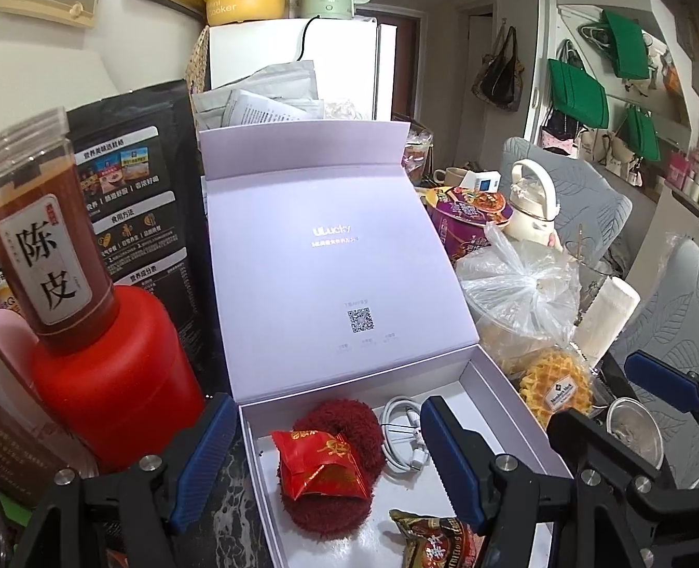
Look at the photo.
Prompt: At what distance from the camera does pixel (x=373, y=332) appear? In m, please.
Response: 0.258 metres.

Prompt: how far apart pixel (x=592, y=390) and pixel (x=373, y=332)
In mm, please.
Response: 249 millimetres.

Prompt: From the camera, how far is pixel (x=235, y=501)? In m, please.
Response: 0.196 metres.

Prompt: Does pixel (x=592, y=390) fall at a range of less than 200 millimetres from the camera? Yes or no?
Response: No.

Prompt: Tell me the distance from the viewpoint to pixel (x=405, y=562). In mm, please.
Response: 156 millimetres.

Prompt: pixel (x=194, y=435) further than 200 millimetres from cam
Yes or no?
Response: No.

